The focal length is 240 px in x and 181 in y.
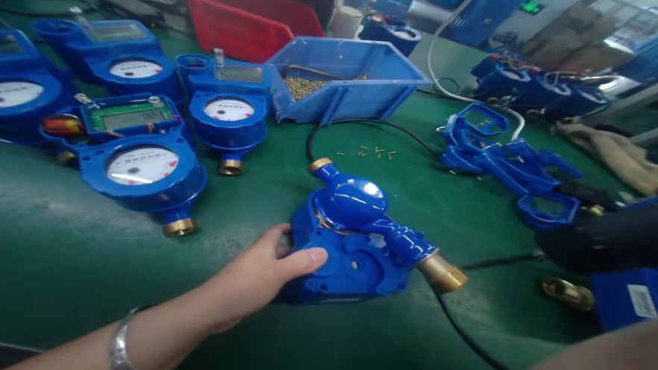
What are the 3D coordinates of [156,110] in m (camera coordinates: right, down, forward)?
(-0.176, -0.100, 0.221)

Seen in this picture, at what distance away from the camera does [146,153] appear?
8.48 inches

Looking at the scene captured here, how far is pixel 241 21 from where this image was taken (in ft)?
1.172

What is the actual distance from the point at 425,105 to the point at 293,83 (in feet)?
1.108

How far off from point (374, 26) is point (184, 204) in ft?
2.189

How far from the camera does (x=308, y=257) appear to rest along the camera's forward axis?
0.192 m

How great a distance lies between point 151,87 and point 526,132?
0.852m

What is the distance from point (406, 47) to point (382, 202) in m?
0.566

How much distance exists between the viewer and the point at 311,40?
357mm

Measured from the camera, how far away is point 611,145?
598 millimetres

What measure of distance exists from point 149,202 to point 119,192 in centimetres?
5.2

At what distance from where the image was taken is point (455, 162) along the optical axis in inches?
16.15

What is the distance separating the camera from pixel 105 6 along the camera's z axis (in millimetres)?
400

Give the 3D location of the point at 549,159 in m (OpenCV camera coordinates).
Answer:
(0.456, -0.074, 0.511)

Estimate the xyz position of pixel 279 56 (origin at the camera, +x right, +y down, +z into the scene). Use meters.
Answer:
(-0.085, -0.292, 0.366)

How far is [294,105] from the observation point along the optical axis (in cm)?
33.7

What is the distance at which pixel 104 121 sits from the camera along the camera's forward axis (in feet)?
0.662
